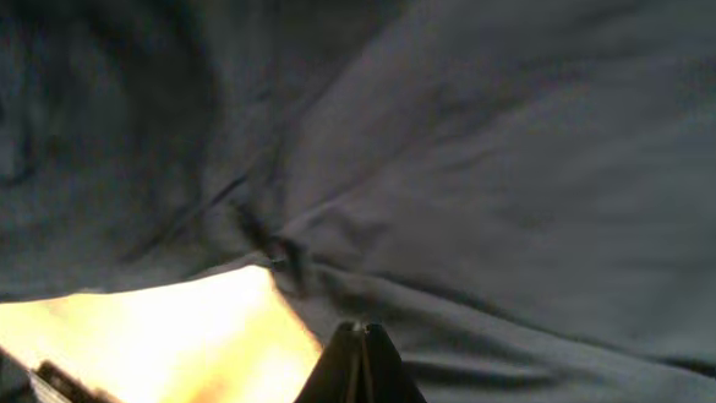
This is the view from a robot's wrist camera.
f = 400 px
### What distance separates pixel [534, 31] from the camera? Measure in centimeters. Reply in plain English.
Measured from the camera, pixel [534, 31] is 13.8 cm away.

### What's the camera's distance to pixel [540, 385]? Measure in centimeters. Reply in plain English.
Measured from the camera, pixel [540, 385] is 18.9 cm away.

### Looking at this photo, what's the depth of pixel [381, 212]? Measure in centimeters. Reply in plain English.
The depth at pixel [381, 212] is 19.4 cm.

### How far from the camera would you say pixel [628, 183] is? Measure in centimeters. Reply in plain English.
Along the camera's viewing axis, pixel [628, 183] is 14.2 cm out.

